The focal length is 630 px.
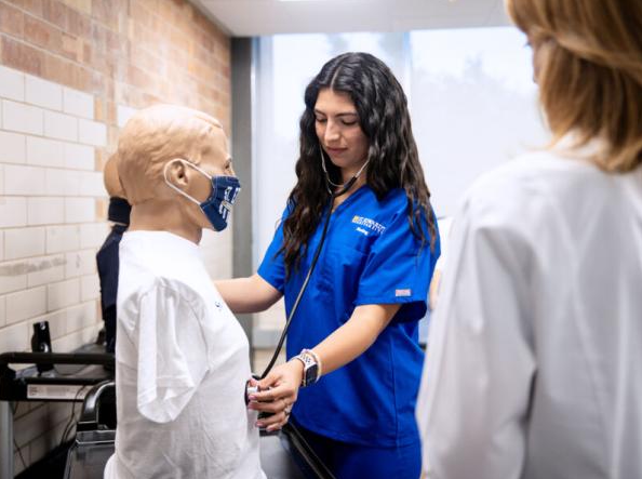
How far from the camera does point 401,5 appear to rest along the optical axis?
3987 millimetres

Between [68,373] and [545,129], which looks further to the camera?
[68,373]

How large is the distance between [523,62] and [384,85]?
357 cm

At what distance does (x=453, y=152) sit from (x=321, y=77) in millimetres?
3385

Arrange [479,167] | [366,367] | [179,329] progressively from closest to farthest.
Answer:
[179,329] → [366,367] → [479,167]

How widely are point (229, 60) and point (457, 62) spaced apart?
1727 millimetres

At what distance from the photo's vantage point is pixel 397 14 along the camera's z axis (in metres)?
4.17

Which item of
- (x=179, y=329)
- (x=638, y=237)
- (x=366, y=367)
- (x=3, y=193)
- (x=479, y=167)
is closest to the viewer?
(x=638, y=237)

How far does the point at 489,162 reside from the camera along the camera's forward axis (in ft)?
15.6

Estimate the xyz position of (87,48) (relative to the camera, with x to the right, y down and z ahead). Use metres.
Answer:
(-0.99, -0.81, 2.66)

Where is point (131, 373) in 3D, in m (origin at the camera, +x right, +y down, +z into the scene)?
(-0.30, 0.21, 0.98)

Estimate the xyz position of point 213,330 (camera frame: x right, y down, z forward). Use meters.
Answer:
(-0.17, 0.14, 0.99)

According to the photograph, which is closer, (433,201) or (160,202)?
(160,202)

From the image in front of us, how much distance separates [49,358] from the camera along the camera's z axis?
6.78ft

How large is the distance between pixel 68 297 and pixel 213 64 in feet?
7.88

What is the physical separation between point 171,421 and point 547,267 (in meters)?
0.61

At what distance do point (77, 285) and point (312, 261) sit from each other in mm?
1542

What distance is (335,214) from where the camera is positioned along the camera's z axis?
1.51 metres

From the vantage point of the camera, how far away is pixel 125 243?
1.05 meters

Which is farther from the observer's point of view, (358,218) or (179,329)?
(358,218)

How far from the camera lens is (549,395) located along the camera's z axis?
639 mm

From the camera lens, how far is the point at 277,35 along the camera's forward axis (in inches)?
186

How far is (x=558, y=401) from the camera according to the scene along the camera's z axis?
0.64 meters
